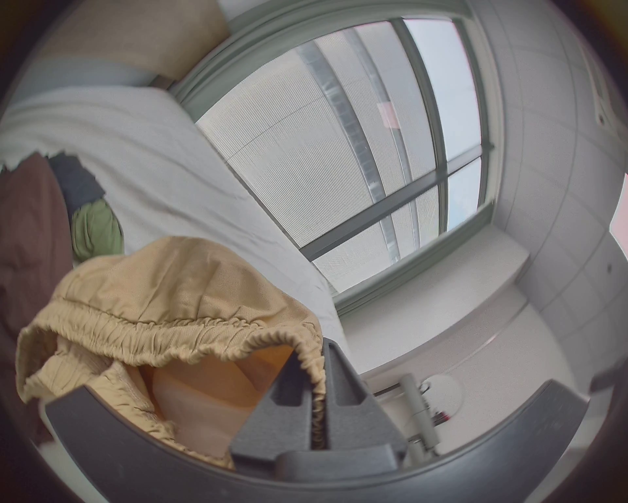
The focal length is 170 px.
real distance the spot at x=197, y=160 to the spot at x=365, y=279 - 1.93 metres
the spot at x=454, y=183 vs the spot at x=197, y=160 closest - The spot at x=197, y=160
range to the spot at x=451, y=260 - 1.93 metres
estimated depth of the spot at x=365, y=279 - 1.98 metres
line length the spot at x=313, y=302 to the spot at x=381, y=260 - 1.14 metres
